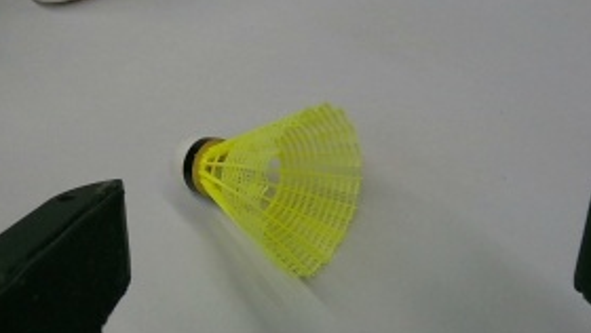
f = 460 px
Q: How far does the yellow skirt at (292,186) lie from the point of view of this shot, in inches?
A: 8.2 in
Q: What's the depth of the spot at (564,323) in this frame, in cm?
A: 15.9 cm
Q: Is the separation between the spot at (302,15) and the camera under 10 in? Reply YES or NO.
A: NO
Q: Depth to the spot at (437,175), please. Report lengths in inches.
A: 8.2 in
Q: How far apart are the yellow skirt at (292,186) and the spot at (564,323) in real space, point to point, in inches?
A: 4.6 in
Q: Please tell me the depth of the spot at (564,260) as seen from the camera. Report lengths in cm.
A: 17.5 cm
